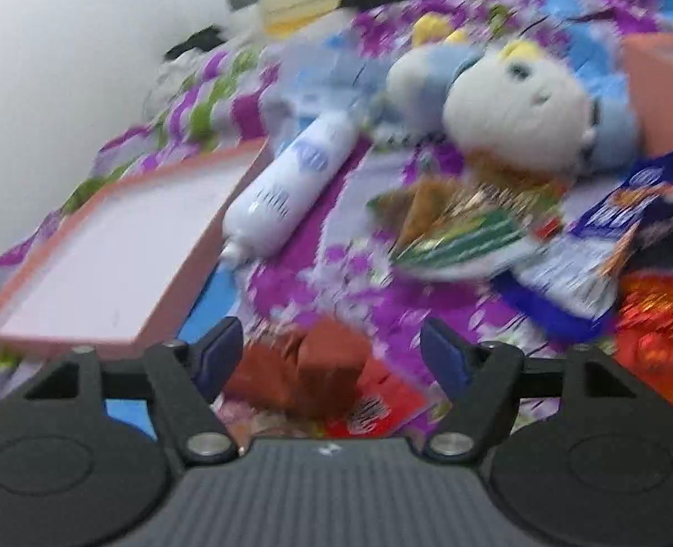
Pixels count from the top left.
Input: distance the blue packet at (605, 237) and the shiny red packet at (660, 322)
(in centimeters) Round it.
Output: 7 cm.
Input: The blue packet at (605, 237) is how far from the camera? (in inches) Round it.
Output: 9 in.
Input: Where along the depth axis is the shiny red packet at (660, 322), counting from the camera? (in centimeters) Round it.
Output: 18 cm.
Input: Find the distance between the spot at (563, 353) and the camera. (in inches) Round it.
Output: 8 in.
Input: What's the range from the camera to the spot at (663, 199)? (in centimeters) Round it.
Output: 19 cm.
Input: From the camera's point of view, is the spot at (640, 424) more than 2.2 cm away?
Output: Yes.
